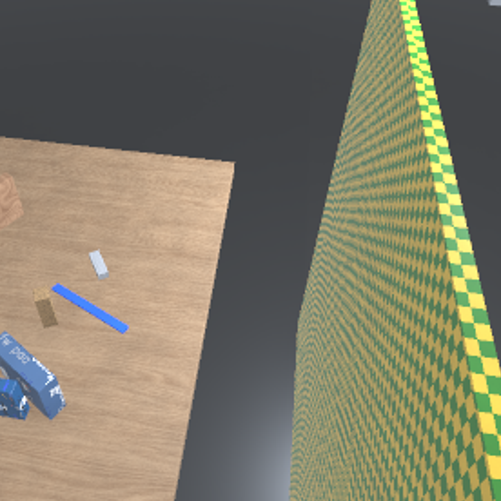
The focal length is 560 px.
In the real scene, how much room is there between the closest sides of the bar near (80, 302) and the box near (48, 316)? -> 3.4 cm.
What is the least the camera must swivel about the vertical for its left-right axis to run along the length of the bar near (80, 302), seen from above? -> 30°.
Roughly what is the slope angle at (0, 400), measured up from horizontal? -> 89°.
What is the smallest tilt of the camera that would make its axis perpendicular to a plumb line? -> 50°.
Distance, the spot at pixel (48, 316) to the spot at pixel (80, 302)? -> 7.3 cm.
